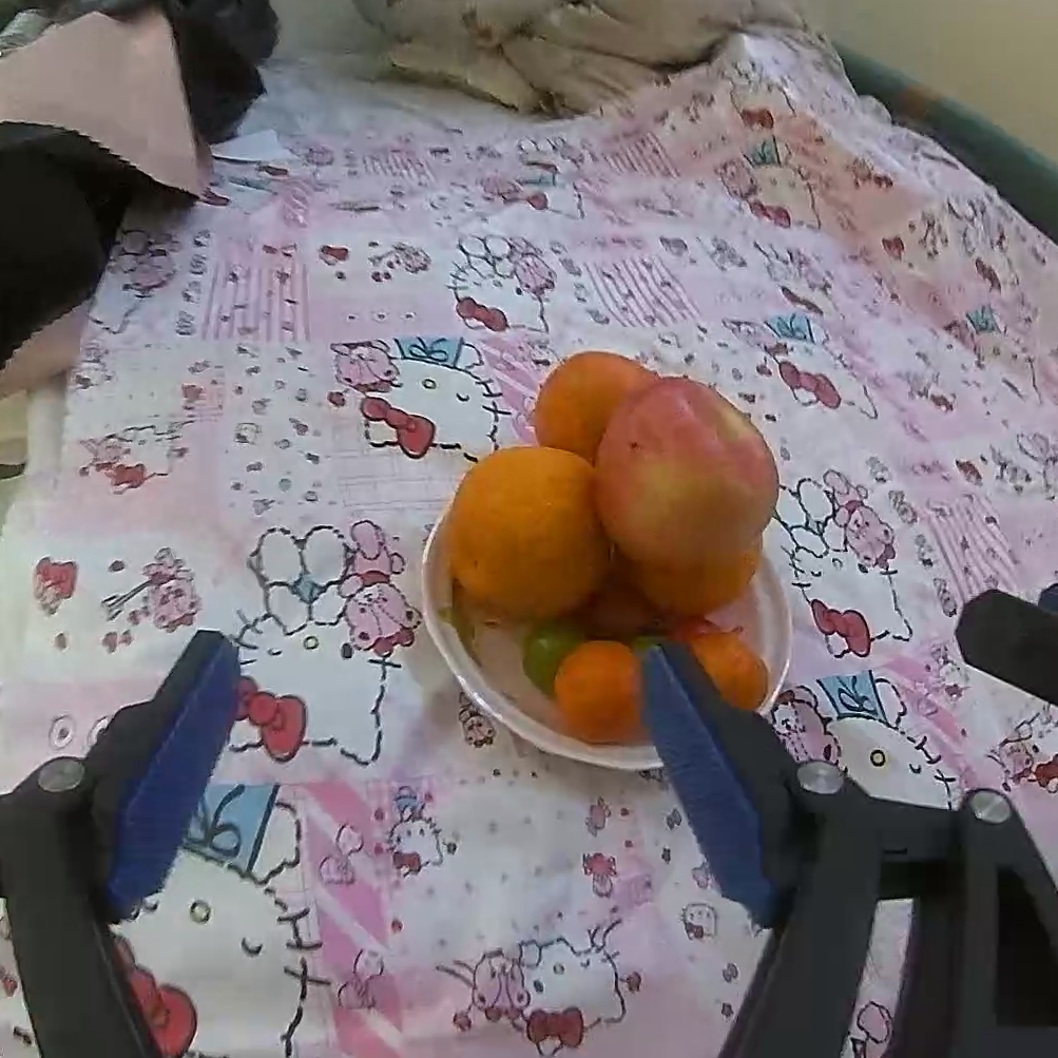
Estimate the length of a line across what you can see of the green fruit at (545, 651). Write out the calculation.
Actual span ≈ 3.2 cm
Opposite edges: (529, 678), (564, 622)
Span in pixels = √((564 − 529)² + (678 − 622)²) = 66 px
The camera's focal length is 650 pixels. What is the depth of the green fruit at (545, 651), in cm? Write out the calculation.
Distance = focal length × actual span / span in pixels = 650 × 3.2 / 66 = 31.5 cm
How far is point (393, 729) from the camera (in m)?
0.27
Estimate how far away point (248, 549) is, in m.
0.34
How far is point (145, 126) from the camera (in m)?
0.45
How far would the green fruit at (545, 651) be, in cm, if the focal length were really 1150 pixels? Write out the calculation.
Distance = focal length × actual span / span in pixels = 1150 × 3.2 / 66 = 55.8 cm
